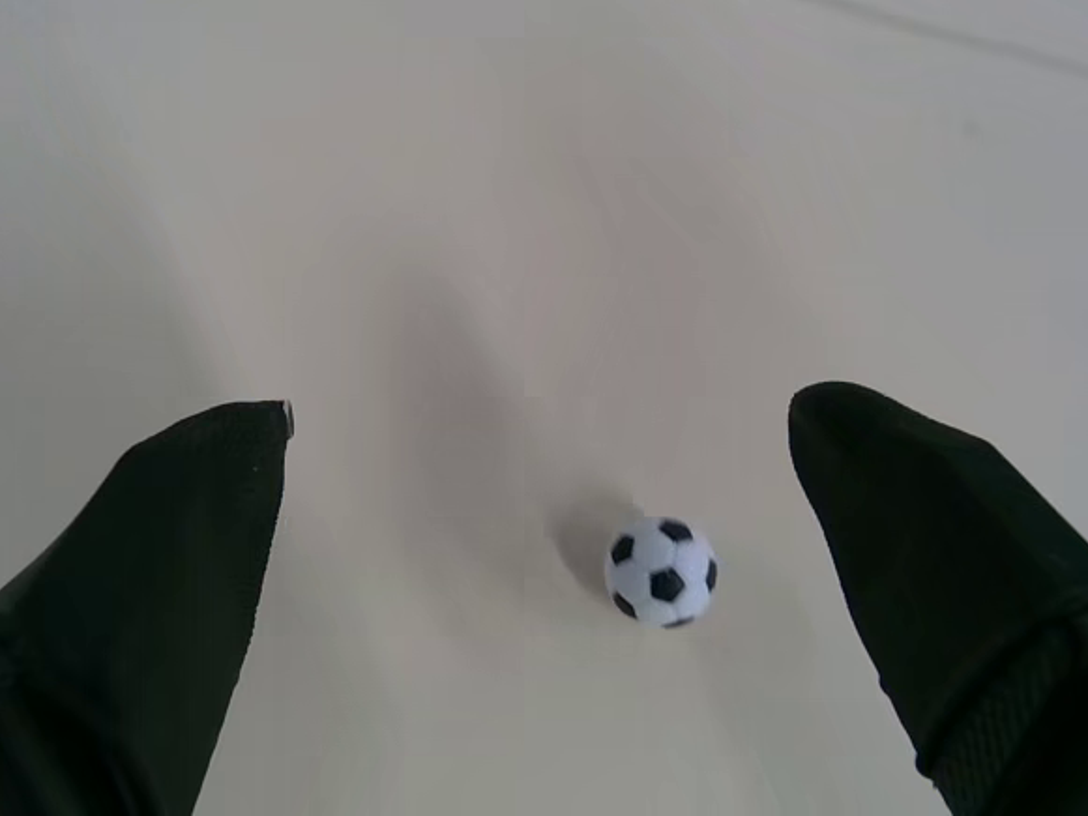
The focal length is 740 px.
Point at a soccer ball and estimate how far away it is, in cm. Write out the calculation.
Location: (660, 568)
Edges: (607, 554), (712, 589)
Size in pixels = sqrt((712 - 607)**2 + (589 - 554)**2) = 111 px
Actual size ~ 2.2 cm
Depth = focal length * actual size / size in pixels = 740 * 2.2 / 111 = 14.7 cm
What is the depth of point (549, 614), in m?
0.158
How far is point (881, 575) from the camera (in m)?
0.079
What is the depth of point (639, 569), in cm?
15.1
